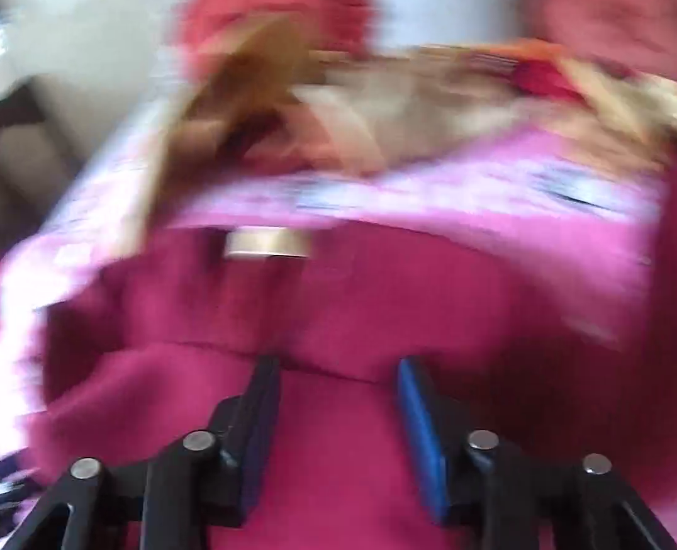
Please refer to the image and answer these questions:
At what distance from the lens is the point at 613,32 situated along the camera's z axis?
439 millimetres

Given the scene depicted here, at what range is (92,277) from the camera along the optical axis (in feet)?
0.939

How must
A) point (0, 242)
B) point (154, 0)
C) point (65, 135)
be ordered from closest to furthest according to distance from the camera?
1. point (154, 0)
2. point (65, 135)
3. point (0, 242)

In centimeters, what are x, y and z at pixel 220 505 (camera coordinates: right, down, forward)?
(-2.2, 4.3, 6.2)

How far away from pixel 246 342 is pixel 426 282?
109 millimetres

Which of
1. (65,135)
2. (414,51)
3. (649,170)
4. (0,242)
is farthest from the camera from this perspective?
(0,242)

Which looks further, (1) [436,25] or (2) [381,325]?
(1) [436,25]

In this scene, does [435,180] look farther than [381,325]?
Yes

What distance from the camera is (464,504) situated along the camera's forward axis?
0.063 m

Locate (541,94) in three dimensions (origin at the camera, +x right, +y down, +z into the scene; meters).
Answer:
(0.190, -0.167, 0.299)

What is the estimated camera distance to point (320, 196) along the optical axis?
303mm

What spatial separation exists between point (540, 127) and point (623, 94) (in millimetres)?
95

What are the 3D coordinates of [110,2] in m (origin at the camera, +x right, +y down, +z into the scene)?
(-0.786, -0.941, 0.923)

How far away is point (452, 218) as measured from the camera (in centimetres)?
24.1

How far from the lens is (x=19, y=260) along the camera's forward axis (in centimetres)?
40.9

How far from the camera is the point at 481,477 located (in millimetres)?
67

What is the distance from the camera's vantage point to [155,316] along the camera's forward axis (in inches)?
10.24

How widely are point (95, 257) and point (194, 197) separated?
0.130 m

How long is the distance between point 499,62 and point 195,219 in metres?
0.328

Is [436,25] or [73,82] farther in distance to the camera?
[73,82]

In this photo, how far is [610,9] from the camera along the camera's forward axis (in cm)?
43.7

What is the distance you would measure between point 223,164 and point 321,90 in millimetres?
109

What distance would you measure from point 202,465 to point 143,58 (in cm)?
148.4
